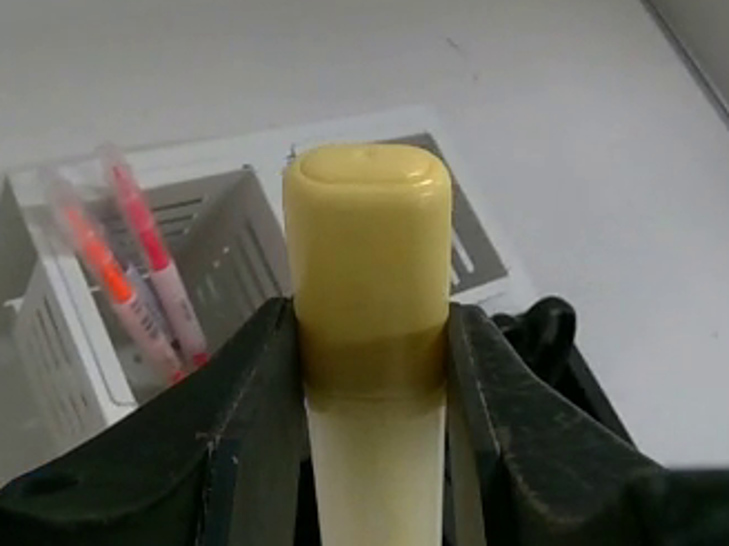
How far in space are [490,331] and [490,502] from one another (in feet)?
0.200

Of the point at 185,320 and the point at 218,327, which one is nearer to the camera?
the point at 185,320

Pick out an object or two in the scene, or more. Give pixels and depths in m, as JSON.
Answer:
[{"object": "yellow highlighter", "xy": [365, 211], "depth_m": 0.116}]

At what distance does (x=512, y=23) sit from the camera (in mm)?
679

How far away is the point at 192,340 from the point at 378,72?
297mm

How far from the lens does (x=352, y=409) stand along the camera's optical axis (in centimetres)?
13.9

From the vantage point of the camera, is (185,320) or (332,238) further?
(185,320)

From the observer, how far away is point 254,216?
0.336m

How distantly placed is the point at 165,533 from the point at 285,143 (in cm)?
28.8

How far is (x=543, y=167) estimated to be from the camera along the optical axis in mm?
612

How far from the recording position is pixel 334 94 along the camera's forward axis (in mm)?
552

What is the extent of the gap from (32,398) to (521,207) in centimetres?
33.1

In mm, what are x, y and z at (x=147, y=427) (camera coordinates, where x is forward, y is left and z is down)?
(92, 22, 16)

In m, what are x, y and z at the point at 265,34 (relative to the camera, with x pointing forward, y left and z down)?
(0.552, 0.063, -0.153)

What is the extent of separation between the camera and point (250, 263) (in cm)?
34.7

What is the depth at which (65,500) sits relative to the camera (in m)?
0.070

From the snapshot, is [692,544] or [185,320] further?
[185,320]

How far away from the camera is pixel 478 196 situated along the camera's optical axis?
1.246ft
